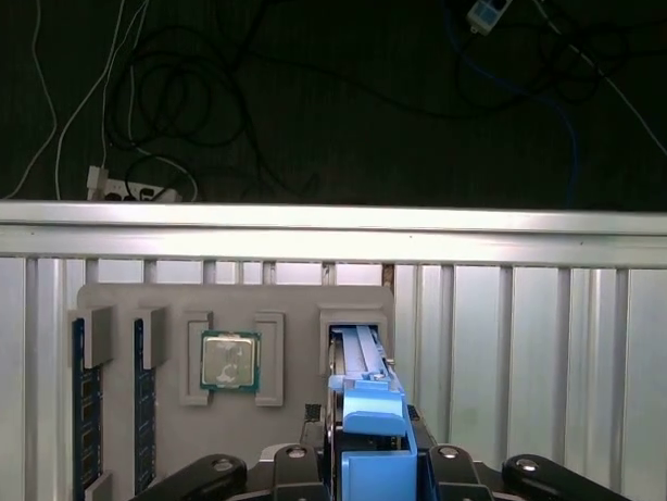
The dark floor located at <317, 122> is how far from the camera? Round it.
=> Roughly 112 cm from the viewpoint.
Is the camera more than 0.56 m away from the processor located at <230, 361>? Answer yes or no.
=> No.
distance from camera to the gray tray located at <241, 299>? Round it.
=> It's about 28 cm away.
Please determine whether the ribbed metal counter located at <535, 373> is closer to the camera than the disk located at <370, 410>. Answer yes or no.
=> No.
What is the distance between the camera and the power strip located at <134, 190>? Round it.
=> I'd say 111 cm.
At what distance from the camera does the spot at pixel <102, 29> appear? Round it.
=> 113 cm.
